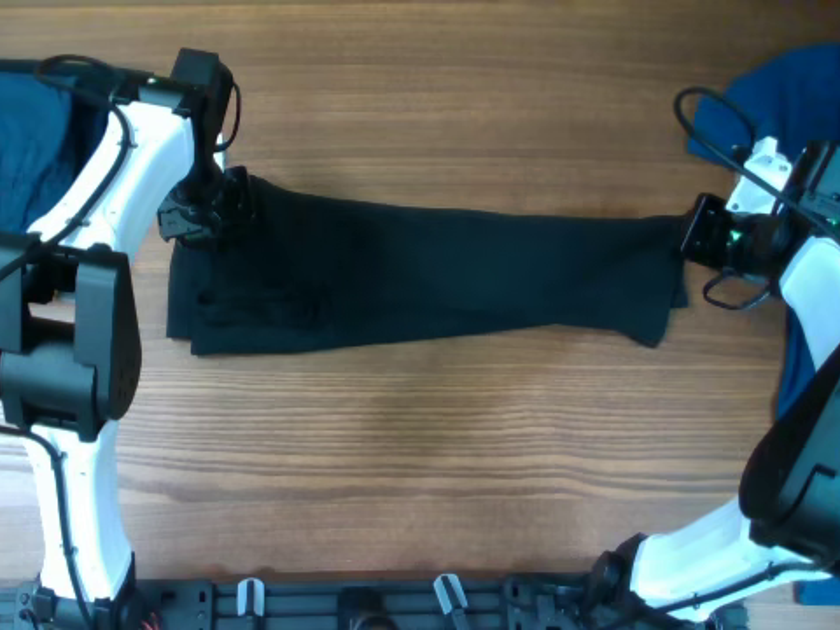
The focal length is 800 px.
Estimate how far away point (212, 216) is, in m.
0.813
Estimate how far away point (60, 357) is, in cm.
53.3
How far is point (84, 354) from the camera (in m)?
0.522
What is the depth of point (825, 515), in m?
0.464
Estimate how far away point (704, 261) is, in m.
0.808
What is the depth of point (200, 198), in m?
0.784
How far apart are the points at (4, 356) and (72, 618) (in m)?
0.272
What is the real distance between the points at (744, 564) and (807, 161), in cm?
37.2
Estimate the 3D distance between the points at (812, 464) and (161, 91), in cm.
53.7
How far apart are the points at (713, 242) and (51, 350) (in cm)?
63.1
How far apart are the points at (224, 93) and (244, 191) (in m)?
0.105
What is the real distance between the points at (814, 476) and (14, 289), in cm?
50.0
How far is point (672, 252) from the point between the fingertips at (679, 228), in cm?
9.7
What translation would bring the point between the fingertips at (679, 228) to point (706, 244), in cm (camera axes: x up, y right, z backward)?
-2.6, -1.6, 9.8
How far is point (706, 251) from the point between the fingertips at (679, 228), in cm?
10.3
